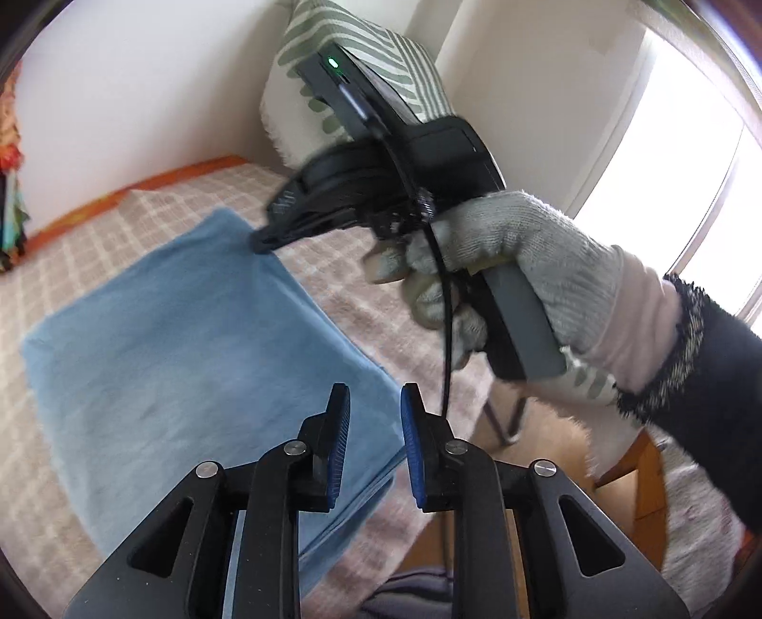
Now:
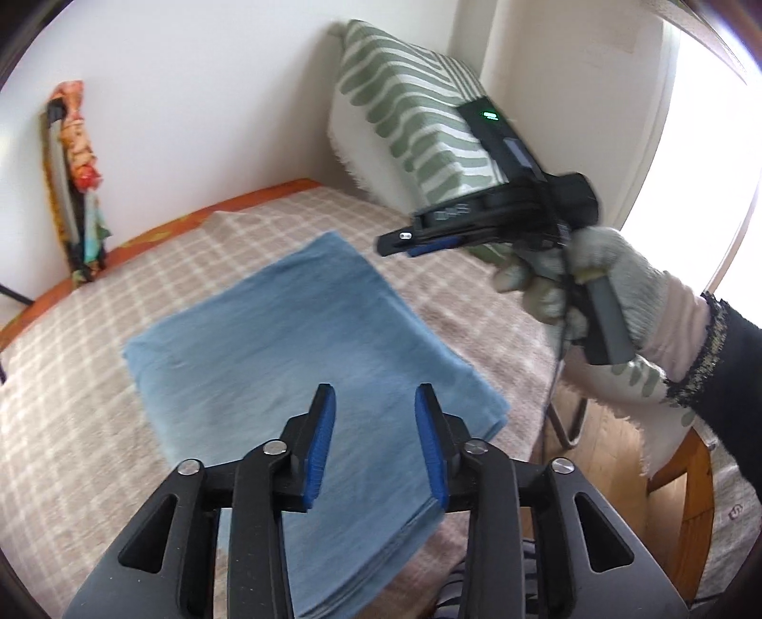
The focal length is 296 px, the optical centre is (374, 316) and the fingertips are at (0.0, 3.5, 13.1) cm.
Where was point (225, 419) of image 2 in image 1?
[100, 429]
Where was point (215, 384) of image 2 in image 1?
[92, 387]
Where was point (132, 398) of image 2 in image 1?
[32, 401]
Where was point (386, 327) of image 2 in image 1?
[275, 319]
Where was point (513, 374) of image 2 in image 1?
[435, 378]
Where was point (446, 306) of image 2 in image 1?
[361, 297]
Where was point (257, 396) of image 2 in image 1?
[130, 402]
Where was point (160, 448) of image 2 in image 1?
[51, 458]
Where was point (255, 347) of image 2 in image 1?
[133, 344]
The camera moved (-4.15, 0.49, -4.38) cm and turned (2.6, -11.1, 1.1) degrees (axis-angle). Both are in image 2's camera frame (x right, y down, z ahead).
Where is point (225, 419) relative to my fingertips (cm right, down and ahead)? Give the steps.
Match in image 1: (100, 429)
Lens distortion: too large to triangulate
Depth by eye ≈ 19.4 cm
Right of the camera ≈ -11.3 cm
Down from the camera ≈ 7.9 cm
From the fingertips = (right, down, depth) - fingertips = (-11.3, 7.9, 19.4) - (0.0, 3.5, 13.1) = (-11.3, 4.4, 6.3) cm
Is that point where the fingertips would close? no
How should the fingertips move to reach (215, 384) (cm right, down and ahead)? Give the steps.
Match in image 1: (92, 387)
Lens distortion: too large to triangulate
Depth by eye ≈ 21.2 cm
Right of the camera ≈ -12.9 cm
Down from the camera ≈ 5.6 cm
From the fingertips = (right, down, depth) - fingertips = (-12.9, 5.6, 21.2) - (0.0, 3.5, 13.1) = (-12.9, 2.1, 8.1) cm
Is that point where the fingertips would close? no
